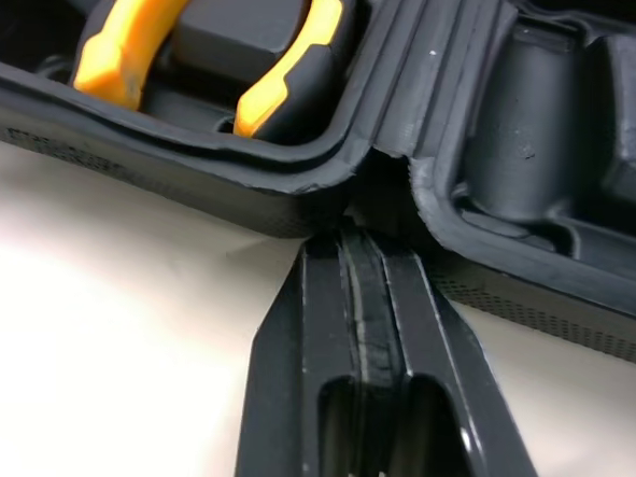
Determine whether the spot at (46, 196) is located at a distance greater than 0.04 m from the camera. Answer: yes
how far is the spot at (348, 255) from the spot at (215, 310) in real life Answer: ~0.040 m
From this vantage point, how far off is the spot at (423, 237)? Answer: ~0.069 m
From where this photo was taken, how far away is the spot at (342, 1)? Answer: ~0.093 m
As seen in the photo, which lies farther from the camera: the spot at (60, 333) or the spot at (348, 255)? Answer: the spot at (60, 333)
If you stretched a string from the spot at (342, 1) straight to the spot at (632, 366), how long would it be? Answer: ~0.099 m
